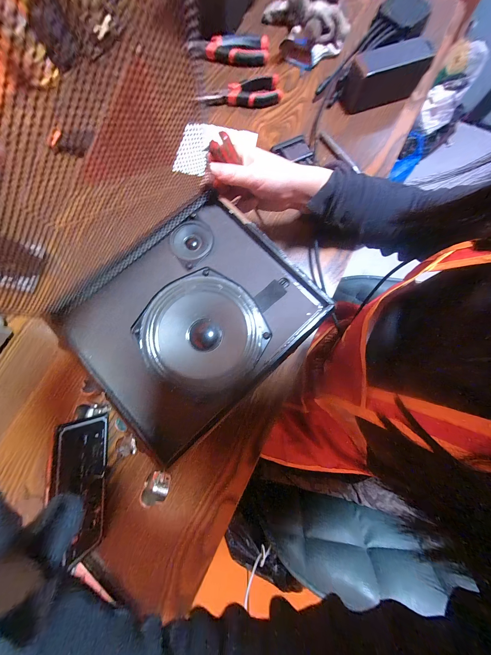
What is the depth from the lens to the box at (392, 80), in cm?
35.6
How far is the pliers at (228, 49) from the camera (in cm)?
40.2
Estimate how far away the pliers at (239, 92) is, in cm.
38.7
